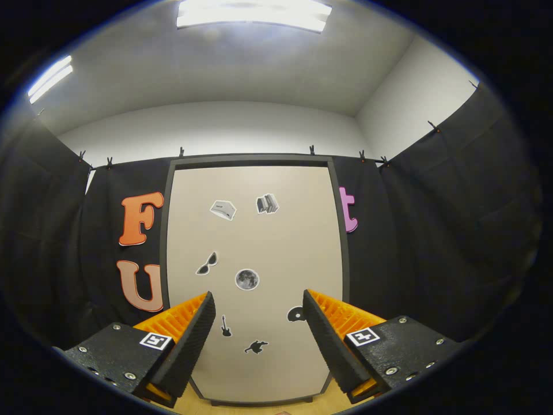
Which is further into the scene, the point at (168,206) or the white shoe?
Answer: Not found.
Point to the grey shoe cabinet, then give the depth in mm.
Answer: Grey shoe cabinet not visible.
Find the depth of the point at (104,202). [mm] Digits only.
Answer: 658
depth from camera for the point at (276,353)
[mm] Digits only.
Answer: 270
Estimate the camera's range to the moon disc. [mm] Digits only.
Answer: 313
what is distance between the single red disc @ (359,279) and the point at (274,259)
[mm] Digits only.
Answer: Not visible.
